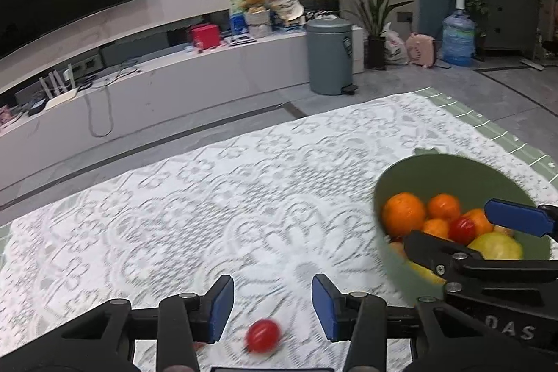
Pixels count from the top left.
Input: If someone blew on the green bowl seen at (457, 174) from the side facing away from the middle of the photo, which way would it drift in the image, left or right?
Output: left
Input: If you push the yellow-green fruit seen at (497, 245) toward the centre of the photo, on which side of it are you, right or left?
Output: right
Input: For a vector drawn from the yellow-green fruit seen at (497, 245) to the small red tomato seen at (263, 336) in image coordinates, does its horizontal component point left or right?
Output: left
